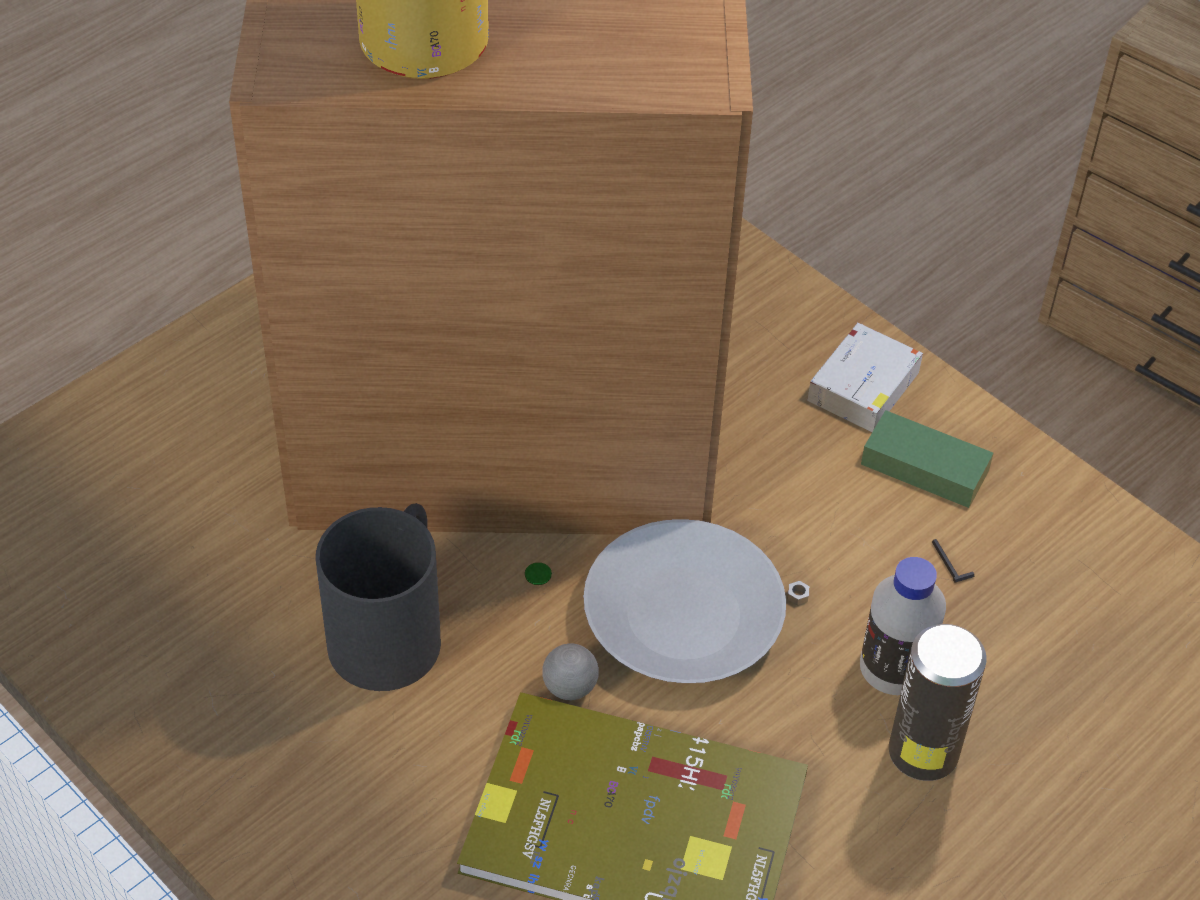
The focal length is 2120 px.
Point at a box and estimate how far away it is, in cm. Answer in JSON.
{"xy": [864, 377], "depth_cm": 180.4}
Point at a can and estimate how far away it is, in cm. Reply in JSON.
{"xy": [936, 701], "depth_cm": 149.5}
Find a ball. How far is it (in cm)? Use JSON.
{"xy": [570, 671], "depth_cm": 158.7}
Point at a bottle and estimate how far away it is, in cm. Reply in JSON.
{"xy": [899, 622], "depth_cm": 156.4}
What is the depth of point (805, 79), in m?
3.536
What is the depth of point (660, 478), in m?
1.668
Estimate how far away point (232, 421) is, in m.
1.791
